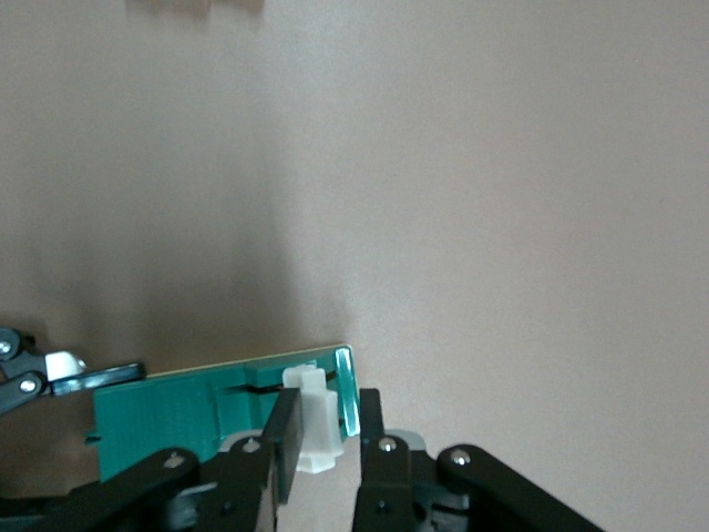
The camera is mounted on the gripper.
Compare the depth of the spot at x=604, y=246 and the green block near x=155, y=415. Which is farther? The spot at x=604, y=246.
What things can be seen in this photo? There is a green plastic part, a white plastic piece, black gripper fingers and another black jointed part with a silvery piece, all against a plain light surface.
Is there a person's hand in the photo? No, there is no hand in view.
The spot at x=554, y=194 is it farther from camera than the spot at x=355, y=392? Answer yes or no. Yes.
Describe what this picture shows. Black gripper fingers are around a small white plastic piece beside a green plastic part, with another black jointed part reaching in from the left over a plain greyish surface.
